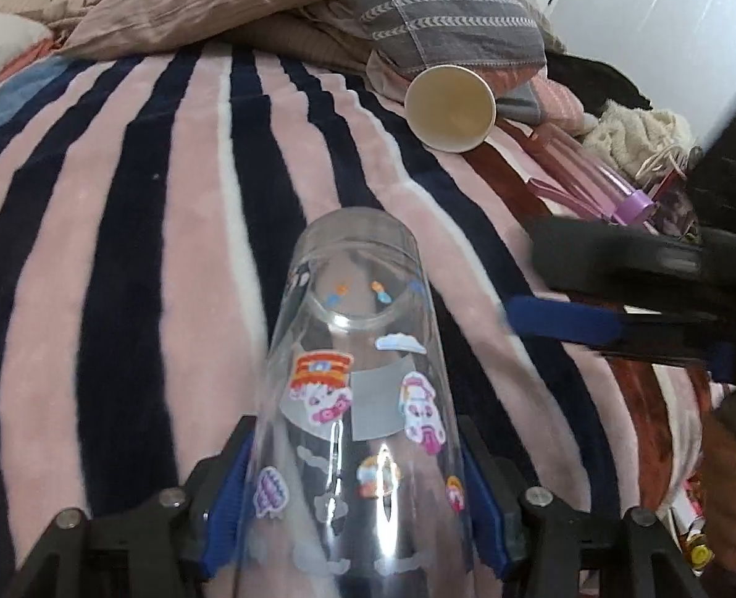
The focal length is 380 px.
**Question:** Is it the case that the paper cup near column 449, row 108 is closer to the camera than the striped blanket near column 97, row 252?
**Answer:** No

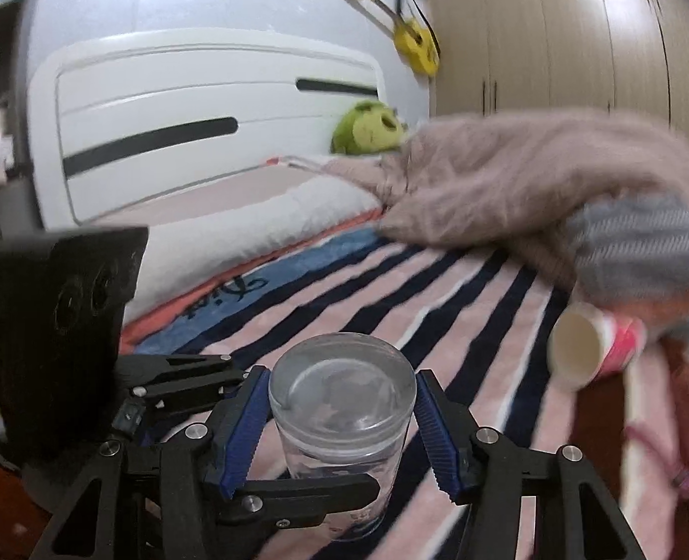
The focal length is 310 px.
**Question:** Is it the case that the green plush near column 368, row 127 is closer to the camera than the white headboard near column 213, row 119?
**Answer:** No

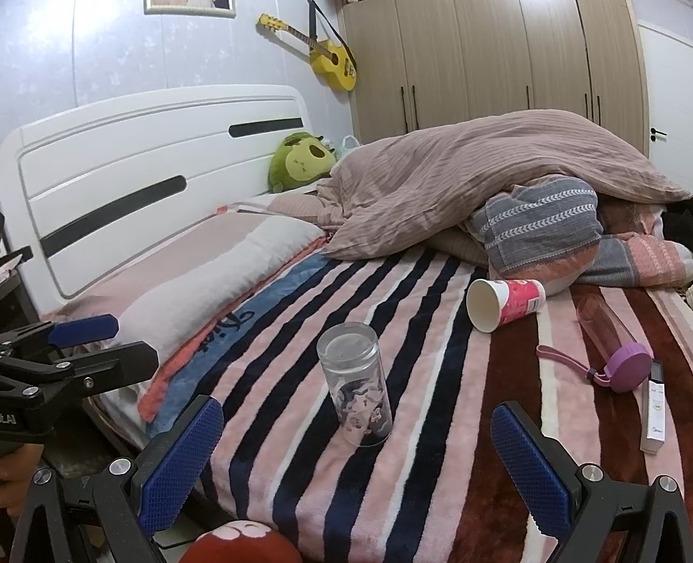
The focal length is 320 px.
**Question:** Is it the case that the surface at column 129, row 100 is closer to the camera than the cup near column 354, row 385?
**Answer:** No

